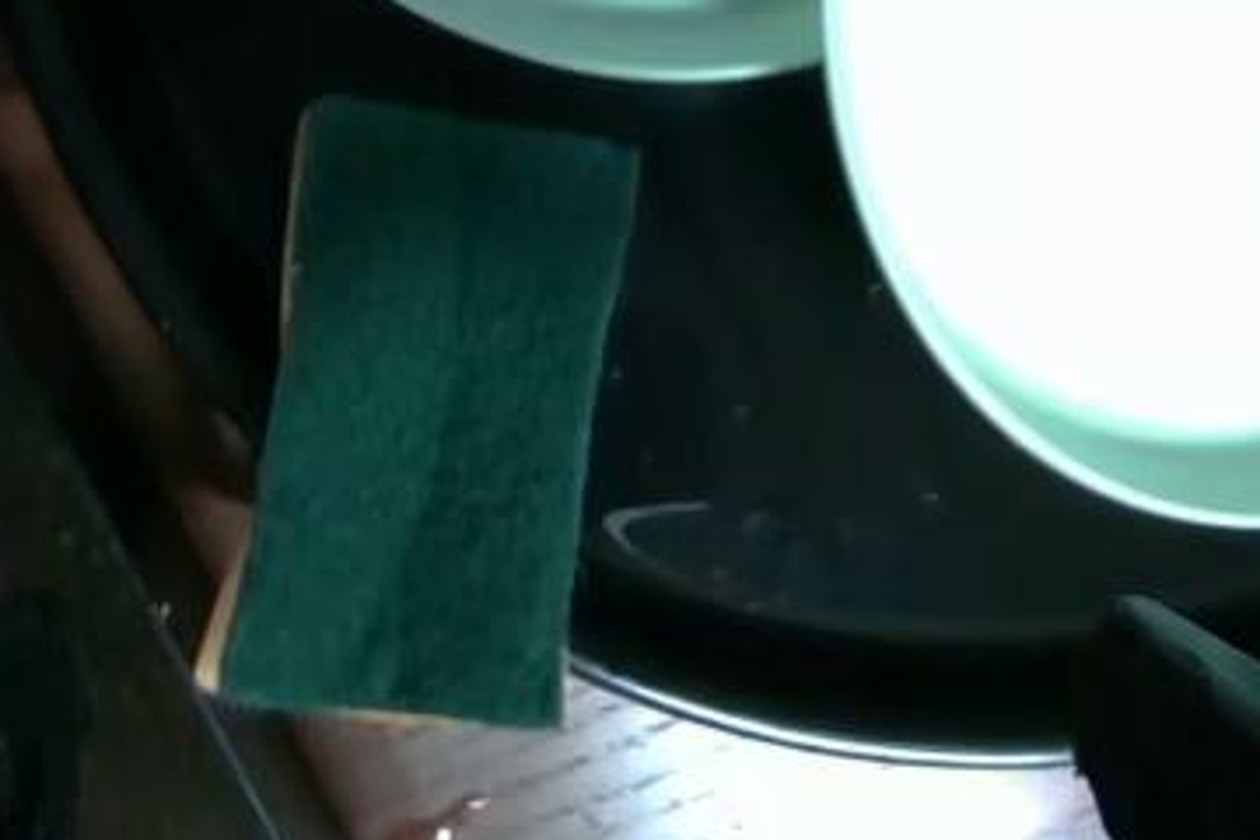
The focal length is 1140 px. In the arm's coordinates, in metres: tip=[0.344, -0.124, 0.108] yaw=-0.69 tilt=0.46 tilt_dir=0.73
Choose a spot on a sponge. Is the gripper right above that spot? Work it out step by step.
Sponge: pixel (400, 589)
Where the gripper would land: (536, 484)
Gap right in the picture ≈ -0.019 m
Gap up in the picture ≈ -0.015 m
Picture right, in the arm's axes = (cos(yaw), sin(yaw)) = (cos(-0.69), sin(-0.69)) = (0.771, -0.637)
Picture up, in the arm's axes = (-sin(yaw), cos(yaw)) = (0.637, 0.771)
Move = gap right · picture right + gap up · picture up = -0.019 · (0.771, -0.637) + (-0.015) · (0.637, 0.771) = (-0.024, 0.001) m
Target = tip + move = (0.344, -0.124) + (-0.024, 0.001) = (0.320, -0.123) m
Distance to move = √((-0.024)² + 0.001²) = 0.024 m
Lined up (within 0.02 m)? 0.024 ≥ 0.02, so no
